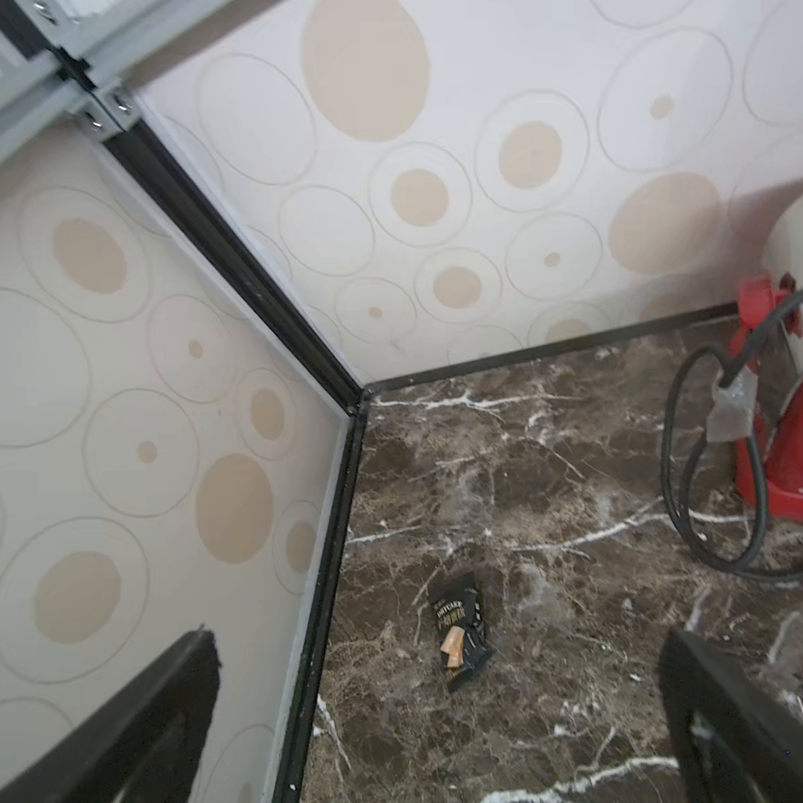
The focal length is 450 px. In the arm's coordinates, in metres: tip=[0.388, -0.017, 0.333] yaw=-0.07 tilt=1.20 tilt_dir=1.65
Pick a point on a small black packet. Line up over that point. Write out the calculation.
Small black packet: at (458, 630)
Going straight down, the gripper lands at: (602, 760)
Gap right in the image ~ -0.101 m
Gap up in the image ~ 0.087 m
Image right, in the arm's axes = (cos(yaw), sin(yaw)) = (cos(-0.07), sin(-0.07)) = (0.998, -0.070)
Image up, in the arm's axes = (-sin(yaw), cos(yaw)) = (0.070, 0.998)
Move = gap right * image right + gap up * image up = -0.101 * (0.998, -0.070) + 0.087 * (0.070, 0.998) = (-0.095, 0.094) m
Target = tip + move = (0.388, -0.017) + (-0.095, 0.094) = (0.293, 0.077) m
Length of the move = sqrt((-0.095)**2 + 0.094**2) = 0.134 m
Already lined up (within 0.02 m)? 0.134 >= 0.02, so no
